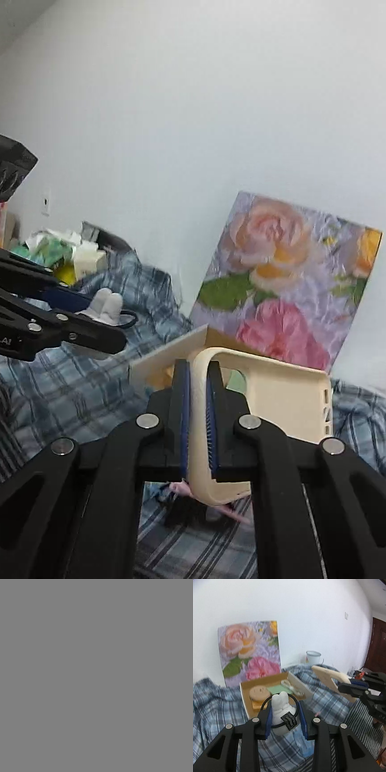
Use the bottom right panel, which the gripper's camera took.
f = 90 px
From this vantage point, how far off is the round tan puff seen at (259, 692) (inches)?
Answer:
Looks like 12.4 in.
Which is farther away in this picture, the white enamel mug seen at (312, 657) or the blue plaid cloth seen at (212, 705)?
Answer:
I'd go with the white enamel mug.
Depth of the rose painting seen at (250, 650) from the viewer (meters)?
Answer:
0.387 m, roughly.
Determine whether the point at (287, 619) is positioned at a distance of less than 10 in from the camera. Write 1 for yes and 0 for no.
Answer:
0
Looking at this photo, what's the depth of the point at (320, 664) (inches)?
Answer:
Around 23.2 in.
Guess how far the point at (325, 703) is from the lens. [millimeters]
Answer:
I'd say 337 mm.
